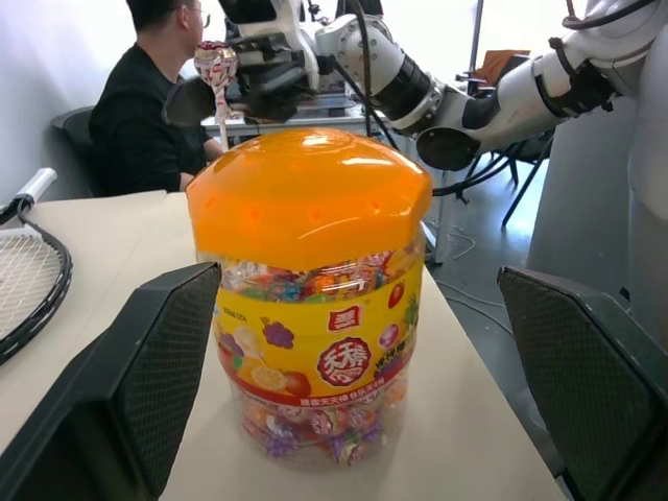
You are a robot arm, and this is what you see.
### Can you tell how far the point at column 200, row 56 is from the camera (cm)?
21.0 cm

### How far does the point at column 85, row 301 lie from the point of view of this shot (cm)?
46.4 cm

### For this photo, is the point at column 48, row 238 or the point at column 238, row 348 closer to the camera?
The point at column 238, row 348

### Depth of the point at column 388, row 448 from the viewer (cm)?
29.8 cm

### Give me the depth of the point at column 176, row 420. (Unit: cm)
7.3 cm

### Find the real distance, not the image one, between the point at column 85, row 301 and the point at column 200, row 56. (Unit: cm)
36.6 cm

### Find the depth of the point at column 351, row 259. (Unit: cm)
18.1 cm

